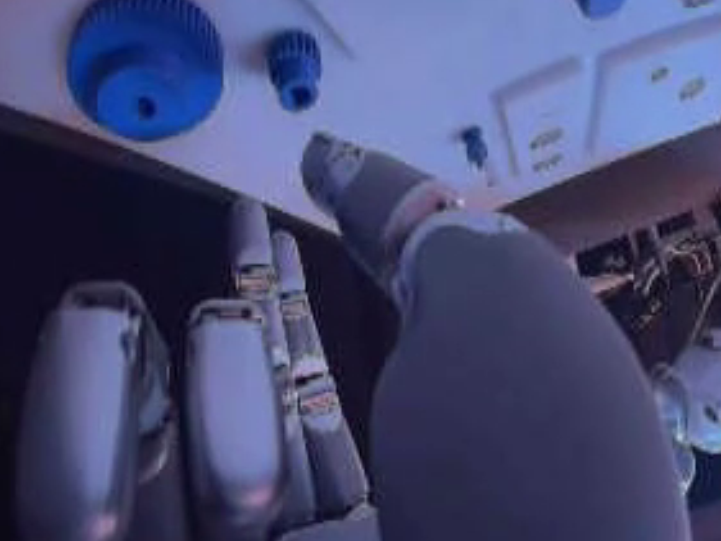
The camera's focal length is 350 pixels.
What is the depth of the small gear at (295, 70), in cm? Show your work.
True span: about 2.6 cm
Endpoints: (295, 32), (295, 111)
Span in pixels = 111 - 32 = 79 px
Depth = focal length * true span / span in pixels = 350 * 2.6 / 79 = 11.5 cm
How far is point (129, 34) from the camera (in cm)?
8.2
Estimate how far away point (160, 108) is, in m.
0.10
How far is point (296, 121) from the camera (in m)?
0.16
